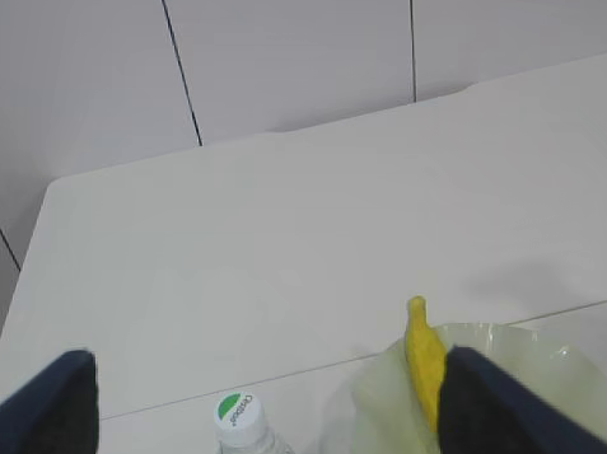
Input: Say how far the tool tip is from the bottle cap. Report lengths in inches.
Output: ~10.8 inches
